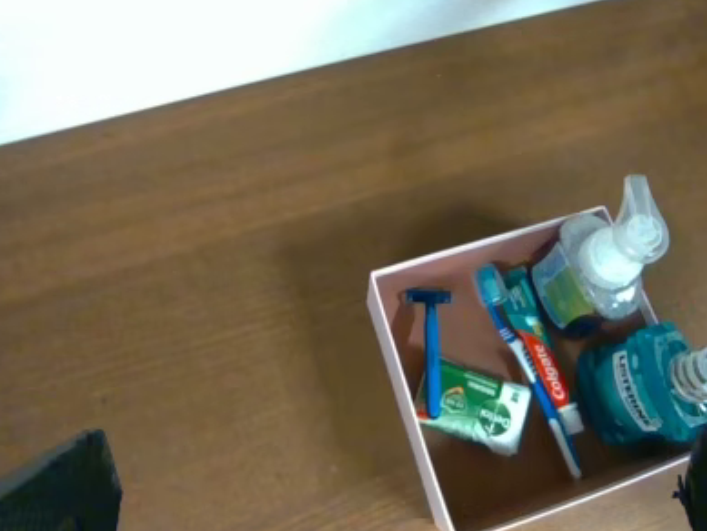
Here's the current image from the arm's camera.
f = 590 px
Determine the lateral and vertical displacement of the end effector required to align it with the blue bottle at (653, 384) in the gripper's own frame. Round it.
You'd move 16 cm to the right and 18 cm down.
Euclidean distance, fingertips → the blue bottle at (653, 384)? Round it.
Around 34 cm, I'd say.
